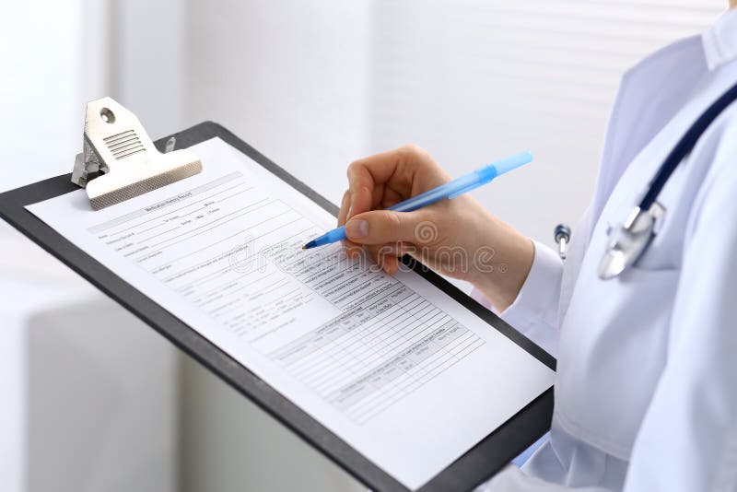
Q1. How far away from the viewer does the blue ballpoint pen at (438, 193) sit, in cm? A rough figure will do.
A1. Roughly 71cm.

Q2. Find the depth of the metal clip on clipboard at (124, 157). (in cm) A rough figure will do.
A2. Roughly 66cm.

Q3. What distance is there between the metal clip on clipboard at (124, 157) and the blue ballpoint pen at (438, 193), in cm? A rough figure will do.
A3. Roughly 18cm.

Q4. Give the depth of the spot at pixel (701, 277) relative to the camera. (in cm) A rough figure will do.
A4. Roughly 54cm.

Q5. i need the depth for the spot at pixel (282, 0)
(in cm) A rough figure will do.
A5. Roughly 96cm.

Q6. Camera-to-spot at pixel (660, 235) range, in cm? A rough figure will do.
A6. Roughly 58cm.

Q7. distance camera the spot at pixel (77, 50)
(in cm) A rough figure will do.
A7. Roughly 89cm.

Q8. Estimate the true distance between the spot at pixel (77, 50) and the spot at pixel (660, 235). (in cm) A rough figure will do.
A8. Roughly 48cm.

